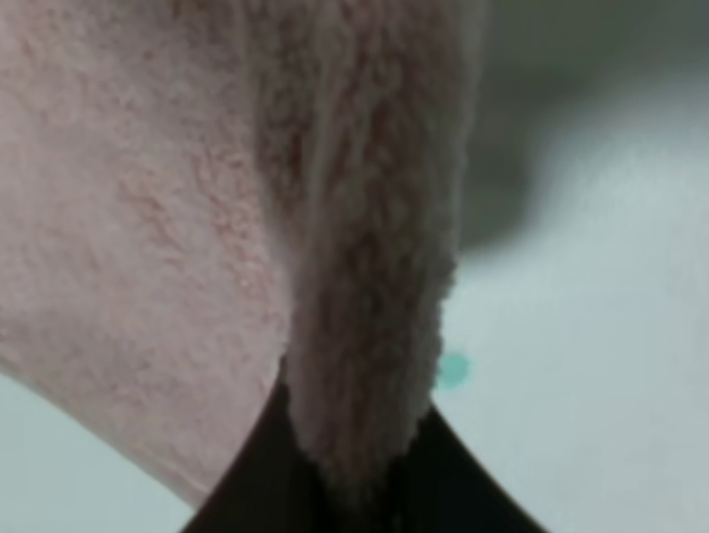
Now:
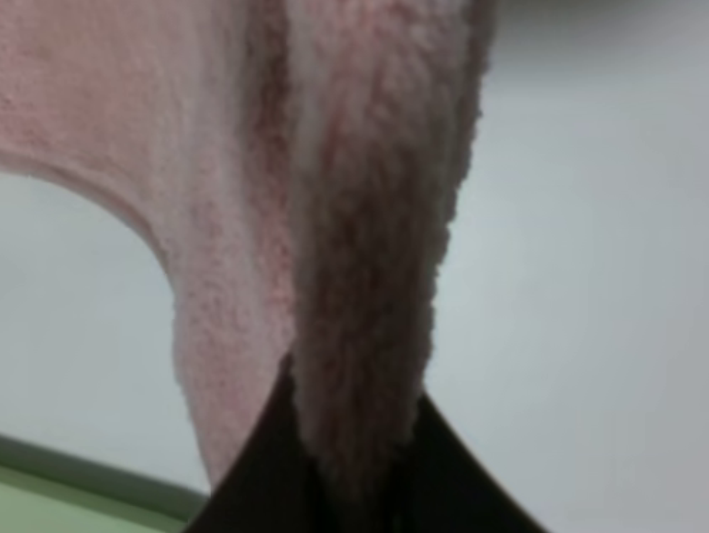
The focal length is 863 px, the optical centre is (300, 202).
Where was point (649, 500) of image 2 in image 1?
out of view
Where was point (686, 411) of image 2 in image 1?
out of view
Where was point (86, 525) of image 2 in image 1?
out of view
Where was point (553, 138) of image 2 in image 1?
out of view
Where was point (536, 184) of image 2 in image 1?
out of view
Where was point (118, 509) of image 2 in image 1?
out of view
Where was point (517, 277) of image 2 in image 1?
out of view
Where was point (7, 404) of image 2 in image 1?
out of view
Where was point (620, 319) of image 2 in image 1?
out of view
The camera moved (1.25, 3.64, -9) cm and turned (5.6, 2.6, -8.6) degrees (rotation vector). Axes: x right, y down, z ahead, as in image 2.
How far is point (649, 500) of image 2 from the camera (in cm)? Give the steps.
Match in image 1: out of view, so can't triangulate
Depth by eye ≈ 25.0 cm
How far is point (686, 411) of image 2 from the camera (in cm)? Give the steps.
Match in image 1: out of view, so can't triangulate
Depth by eye ≈ 23.6 cm
